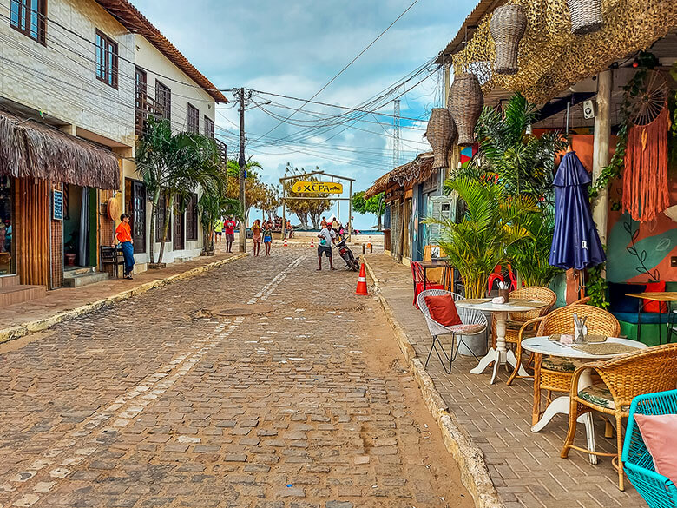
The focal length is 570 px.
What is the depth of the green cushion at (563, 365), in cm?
465.6
